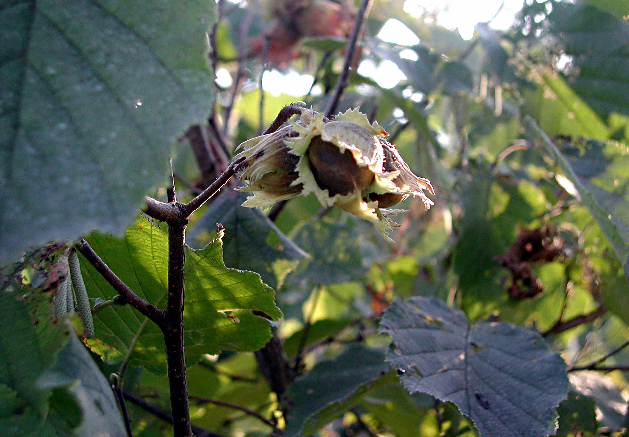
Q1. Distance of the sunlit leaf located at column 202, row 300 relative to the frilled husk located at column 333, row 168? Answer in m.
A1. approximately 0.066 m

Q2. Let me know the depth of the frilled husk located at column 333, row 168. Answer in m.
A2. approximately 0.172 m

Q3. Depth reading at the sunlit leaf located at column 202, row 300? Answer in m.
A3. approximately 0.208 m

